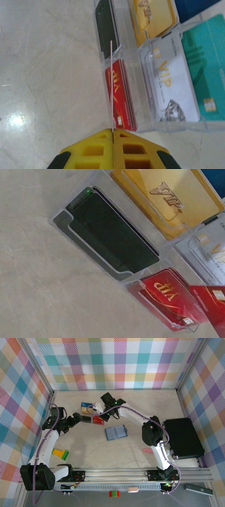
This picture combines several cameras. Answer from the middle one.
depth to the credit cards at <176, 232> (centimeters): 24.9
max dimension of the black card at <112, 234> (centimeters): 9.1
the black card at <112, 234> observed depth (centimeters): 23.8
